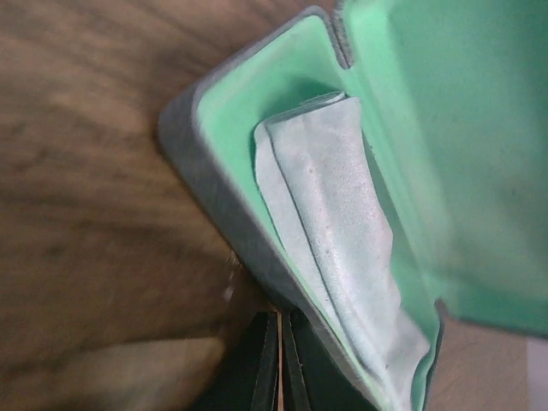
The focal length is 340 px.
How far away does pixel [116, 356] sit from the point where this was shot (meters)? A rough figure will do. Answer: 0.07 m
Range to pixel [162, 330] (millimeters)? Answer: 75 mm
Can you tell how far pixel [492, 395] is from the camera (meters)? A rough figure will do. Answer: 0.33 m
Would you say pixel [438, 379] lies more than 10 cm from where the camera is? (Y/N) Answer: Y
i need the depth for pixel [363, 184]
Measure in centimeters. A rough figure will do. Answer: 11 cm
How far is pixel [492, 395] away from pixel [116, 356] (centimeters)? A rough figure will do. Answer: 39 cm
